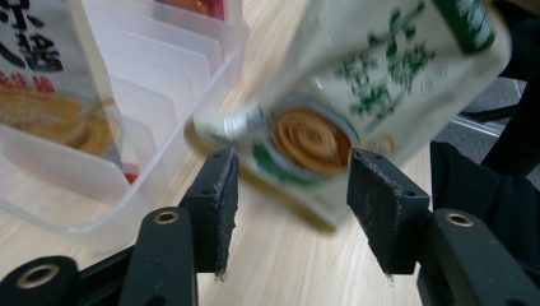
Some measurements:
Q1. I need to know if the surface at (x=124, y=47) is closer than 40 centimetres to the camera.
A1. yes

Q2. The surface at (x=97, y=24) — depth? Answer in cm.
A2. About 24.1 centimetres from the camera.

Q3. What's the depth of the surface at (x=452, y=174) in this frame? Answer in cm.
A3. That's 32.4 centimetres.

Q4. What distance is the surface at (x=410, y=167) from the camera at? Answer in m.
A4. I'd estimate 0.242 metres.

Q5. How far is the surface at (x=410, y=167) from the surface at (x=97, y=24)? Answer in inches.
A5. Estimated: 11.9 inches.

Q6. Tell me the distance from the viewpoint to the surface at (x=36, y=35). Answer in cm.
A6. Depth: 11.5 centimetres.

